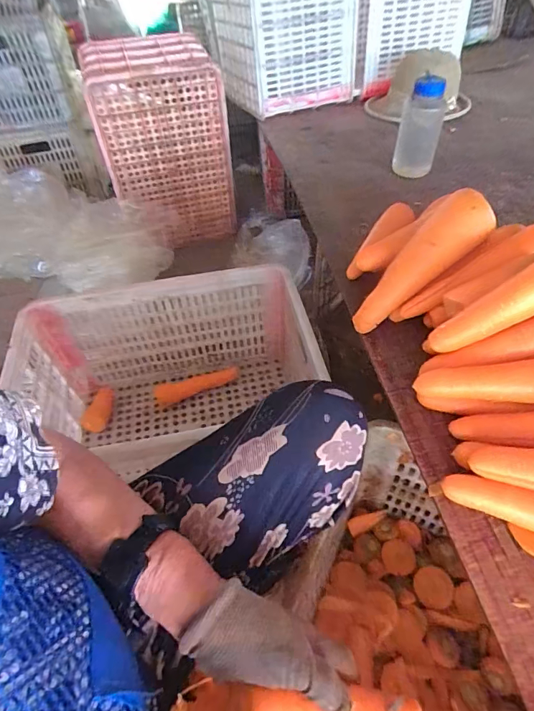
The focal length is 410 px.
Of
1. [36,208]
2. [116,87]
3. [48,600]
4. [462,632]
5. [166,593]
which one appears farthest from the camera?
[36,208]

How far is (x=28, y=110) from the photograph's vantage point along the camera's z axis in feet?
4.135

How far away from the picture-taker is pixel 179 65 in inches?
39.77

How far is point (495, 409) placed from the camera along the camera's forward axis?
1.519 feet

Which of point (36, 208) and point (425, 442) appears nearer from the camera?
point (425, 442)

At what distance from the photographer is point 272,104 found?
116.9 cm

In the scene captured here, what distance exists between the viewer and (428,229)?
0.552 meters

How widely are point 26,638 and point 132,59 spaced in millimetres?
1249

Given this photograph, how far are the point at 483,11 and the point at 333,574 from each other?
5.474 feet

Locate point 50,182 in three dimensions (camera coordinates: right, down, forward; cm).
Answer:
(-63.9, -51.2, 121.1)

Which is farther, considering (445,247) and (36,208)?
(36,208)

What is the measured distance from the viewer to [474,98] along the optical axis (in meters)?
1.055

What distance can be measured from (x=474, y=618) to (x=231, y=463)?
1.753ft

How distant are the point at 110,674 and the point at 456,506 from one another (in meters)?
0.350

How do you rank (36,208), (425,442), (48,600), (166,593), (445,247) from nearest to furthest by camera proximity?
(48,600) → (166,593) → (425,442) → (445,247) → (36,208)

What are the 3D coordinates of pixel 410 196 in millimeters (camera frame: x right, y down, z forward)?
(306, -339, 871)

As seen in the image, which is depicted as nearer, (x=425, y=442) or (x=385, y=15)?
(x=425, y=442)

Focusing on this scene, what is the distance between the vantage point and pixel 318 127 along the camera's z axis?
1.091 meters

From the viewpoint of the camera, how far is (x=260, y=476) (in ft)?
1.301

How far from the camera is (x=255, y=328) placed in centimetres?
91.7

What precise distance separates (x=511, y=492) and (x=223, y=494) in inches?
11.25

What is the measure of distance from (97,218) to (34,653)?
117.3cm

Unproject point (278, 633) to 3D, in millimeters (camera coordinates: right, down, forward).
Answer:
(8, 206, 302)
